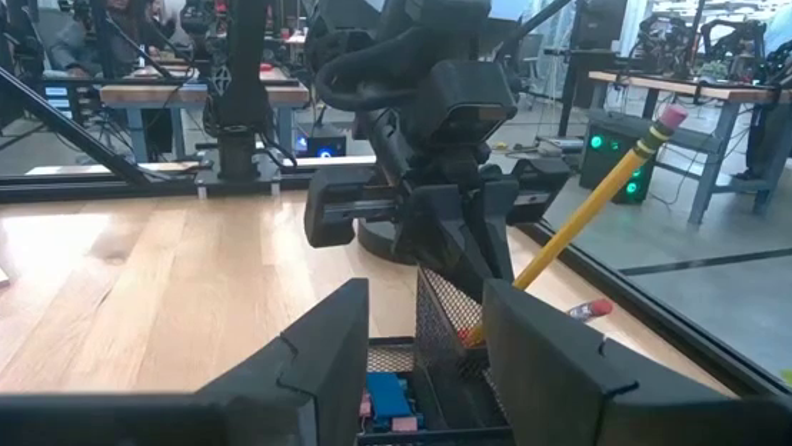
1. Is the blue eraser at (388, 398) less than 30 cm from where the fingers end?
yes
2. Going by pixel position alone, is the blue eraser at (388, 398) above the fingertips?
no
